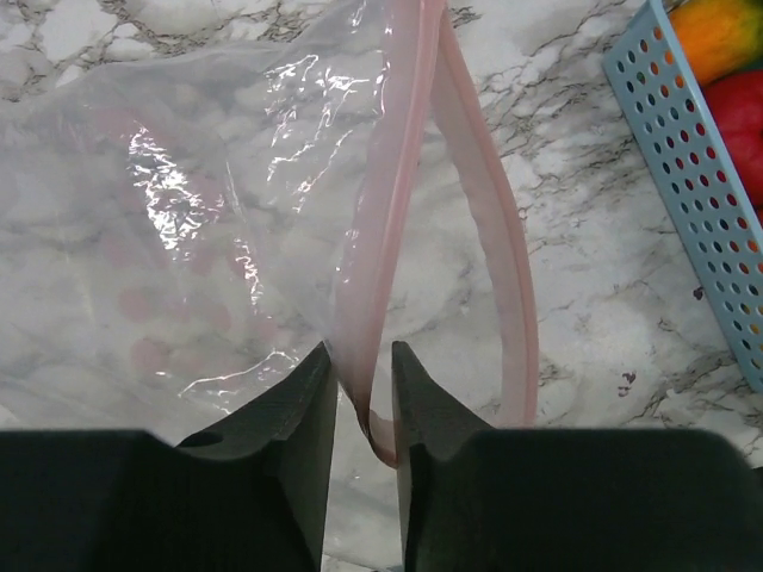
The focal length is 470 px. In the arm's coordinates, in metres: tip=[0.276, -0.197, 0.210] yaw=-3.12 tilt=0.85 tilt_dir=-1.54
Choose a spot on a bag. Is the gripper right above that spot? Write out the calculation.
Bag: pixel (208, 203)
Spot straight below the gripper: (378, 312)
Offset right in the image: about -0.125 m
Offset up in the image: about 0.080 m
Image right, in the arm's axes = (cos(yaw), sin(yaw)) = (cos(-3.12), sin(-3.12)) = (-1.000, -0.022)
Image up, in the arm's axes = (-sin(yaw), cos(yaw)) = (0.022, -1.000)
Move = offset right * image right + offset up * image up = -0.125 * (-1.000, -0.022) + 0.080 * (0.022, -1.000) = (0.127, -0.077) m
Target = tip + move = (0.276, -0.197) + (0.127, -0.077) = (0.403, -0.274) m
Distance to move = sqrt(0.127^2 + (-0.077)^2) = 0.149 m
Lined up (within 0.02 m)? 0.149 >= 0.02, so no
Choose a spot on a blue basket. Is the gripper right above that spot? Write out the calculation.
Blue basket: pixel (658, 94)
Spot straight below the gripper: (378, 312)
Offset right in the image: about 0.173 m
Offset up in the image: about 0.137 m
Image right, in the arm's axes = (cos(yaw), sin(yaw)) = (cos(-3.12), sin(-3.12)) = (-1.000, -0.022)
Image up, in the arm's axes = (-sin(yaw), cos(yaw)) = (0.022, -1.000)
Move = offset right * image right + offset up * image up = 0.173 * (-1.000, -0.022) + 0.137 * (0.022, -1.000) = (-0.170, -0.141) m
Target = tip + move = (0.276, -0.197) + (-0.170, -0.141) = (0.106, -0.338) m
Distance to move = sqrt((-0.170)^2 + (-0.141)^2) = 0.221 m
Lined up (within 0.02 m)? 0.221 >= 0.02, so no
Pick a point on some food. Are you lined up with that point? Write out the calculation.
Food: pixel (719, 32)
Spot straight below the gripper: (378, 312)
Offset right in the image: about 0.198 m
Offset up in the image: about 0.166 m
Image right, in the arm's axes = (cos(yaw), sin(yaw)) = (cos(-3.12), sin(-3.12)) = (-1.000, -0.022)
Image up, in the arm's axes = (-sin(yaw), cos(yaw)) = (0.022, -1.000)
Move = offset right * image right + offset up * image up = 0.198 * (-1.000, -0.022) + 0.166 * (0.022, -1.000) = (-0.194, -0.170) m
Target = tip + move = (0.276, -0.197) + (-0.194, -0.170) = (0.082, -0.367) m
Distance to move = sqrt((-0.194)^2 + (-0.170)^2) = 0.258 m
Lined up (within 0.02 m)? 0.258 >= 0.02, so no
